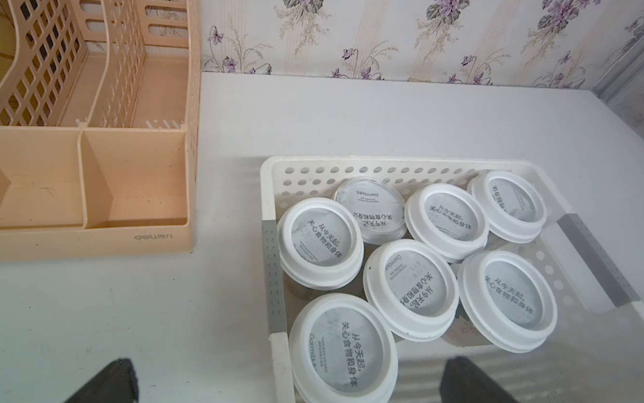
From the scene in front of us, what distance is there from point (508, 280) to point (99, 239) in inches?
13.29

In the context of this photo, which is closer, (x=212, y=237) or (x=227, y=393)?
(x=227, y=393)

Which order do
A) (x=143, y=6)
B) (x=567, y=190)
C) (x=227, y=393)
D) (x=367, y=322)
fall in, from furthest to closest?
(x=567, y=190), (x=143, y=6), (x=227, y=393), (x=367, y=322)

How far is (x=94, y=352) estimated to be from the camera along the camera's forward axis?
0.241 meters

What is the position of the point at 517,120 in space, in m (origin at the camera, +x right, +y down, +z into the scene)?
(0.321, -0.128, 0.570)

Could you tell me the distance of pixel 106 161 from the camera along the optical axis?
270 millimetres

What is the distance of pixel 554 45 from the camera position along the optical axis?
2.092 feet

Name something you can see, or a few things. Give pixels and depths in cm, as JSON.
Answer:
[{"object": "white perforated basket", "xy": [385, 163], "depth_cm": 32.1}, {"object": "peach slatted file organizer", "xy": [9, 185], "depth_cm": 26.2}]

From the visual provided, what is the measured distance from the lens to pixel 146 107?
400mm

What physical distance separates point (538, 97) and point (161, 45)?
65.6cm

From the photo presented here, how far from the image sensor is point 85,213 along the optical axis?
9.71 inches

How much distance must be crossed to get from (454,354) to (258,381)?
7.00 inches

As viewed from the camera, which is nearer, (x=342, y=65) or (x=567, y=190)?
(x=567, y=190)

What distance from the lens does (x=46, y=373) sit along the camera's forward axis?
8.89 inches

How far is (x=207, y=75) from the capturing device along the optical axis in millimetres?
466

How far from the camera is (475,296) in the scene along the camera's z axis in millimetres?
255

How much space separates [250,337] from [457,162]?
25.3 centimetres

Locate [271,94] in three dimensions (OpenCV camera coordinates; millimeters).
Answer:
(-78, -149, 472)
